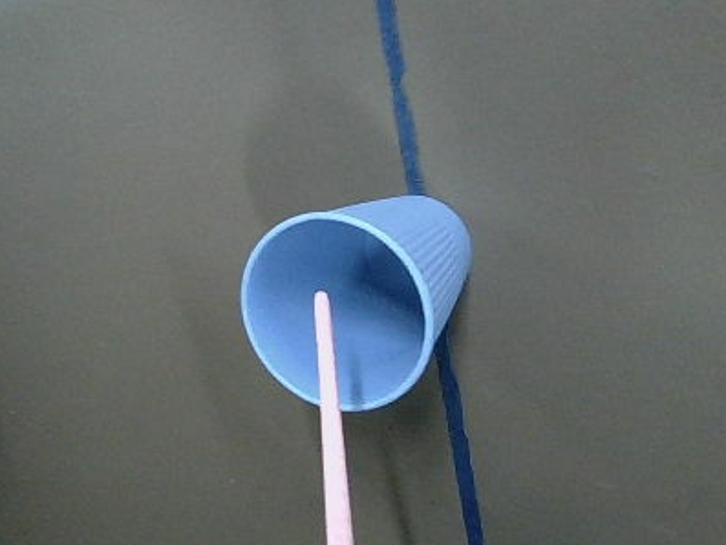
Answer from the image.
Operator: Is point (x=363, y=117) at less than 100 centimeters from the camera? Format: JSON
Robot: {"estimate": true}
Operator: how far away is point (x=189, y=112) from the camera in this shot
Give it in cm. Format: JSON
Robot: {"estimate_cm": 48.1}
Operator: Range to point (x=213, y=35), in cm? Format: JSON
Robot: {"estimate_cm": 46.2}
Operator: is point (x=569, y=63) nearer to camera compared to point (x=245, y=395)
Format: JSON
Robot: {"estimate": true}
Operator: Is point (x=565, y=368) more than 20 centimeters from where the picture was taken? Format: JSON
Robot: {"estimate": true}
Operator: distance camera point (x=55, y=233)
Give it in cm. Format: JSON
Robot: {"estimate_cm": 54.5}
